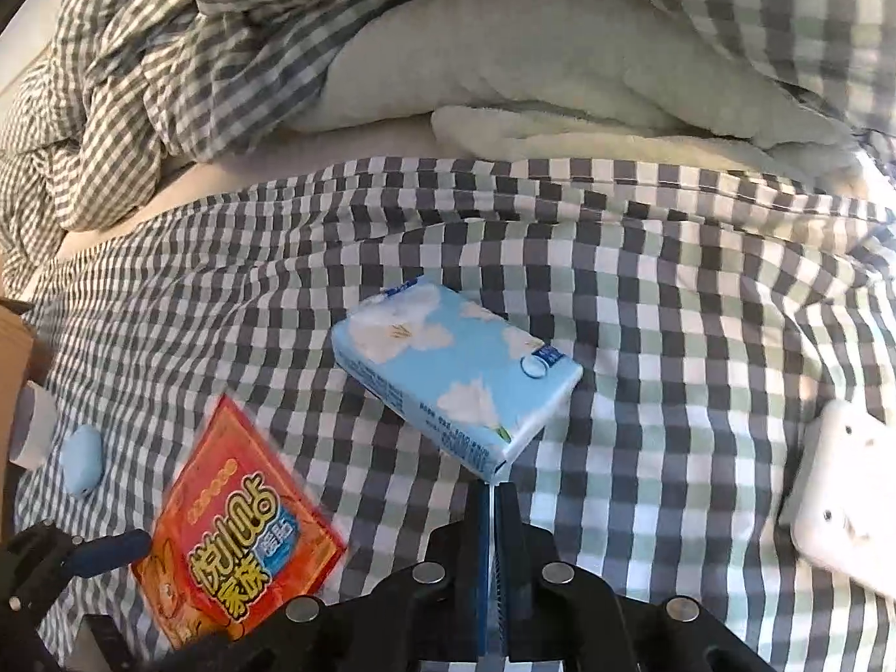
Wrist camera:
Q1. Give your best guess for how wide the tissue pack at <457, 372> is.
Options: 4.8 cm | 2.7 cm
A1. 4.8 cm

Q2. Work out how far the tissue pack at <457, 372> is from the camera's viewpoint.
Options: 23.9 cm | 45.6 cm | 12.6 cm
A2. 12.6 cm

Q3. Find the distance between the bed at <686, 342> and the camera.
Options: 14.3 cm | 7.3 cm
A3. 14.3 cm

